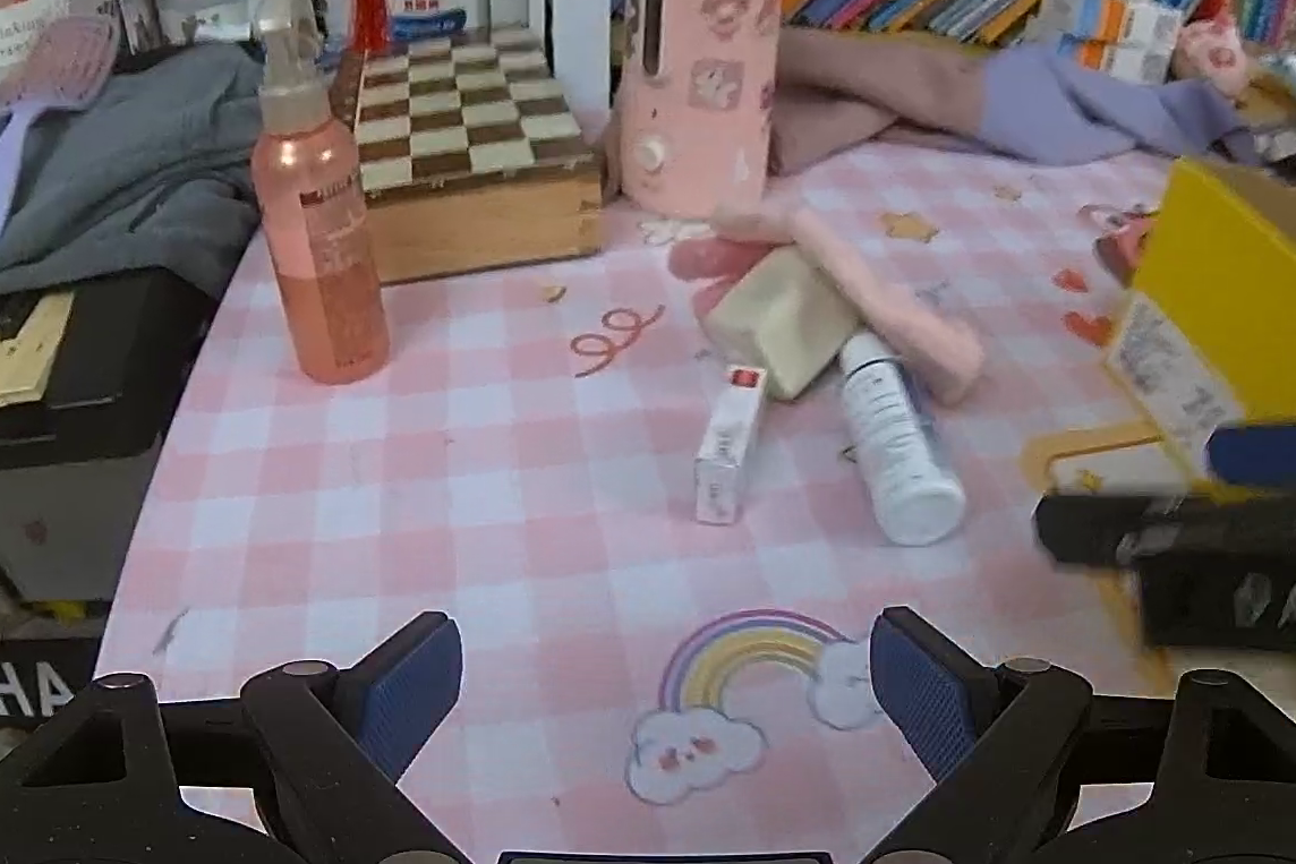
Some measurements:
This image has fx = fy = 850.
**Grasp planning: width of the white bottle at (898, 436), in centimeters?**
That'd be about 3.0 centimeters.

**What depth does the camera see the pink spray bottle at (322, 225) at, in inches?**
I'd estimate 12.0 inches.

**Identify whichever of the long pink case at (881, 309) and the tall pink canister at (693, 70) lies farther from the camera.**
The tall pink canister is further away.

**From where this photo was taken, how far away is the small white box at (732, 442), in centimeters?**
Somewhere near 29.8 centimeters.

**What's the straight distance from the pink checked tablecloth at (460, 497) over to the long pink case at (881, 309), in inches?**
My estimate is 7.1 inches.

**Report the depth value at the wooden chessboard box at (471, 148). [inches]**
Depth: 16.7 inches.

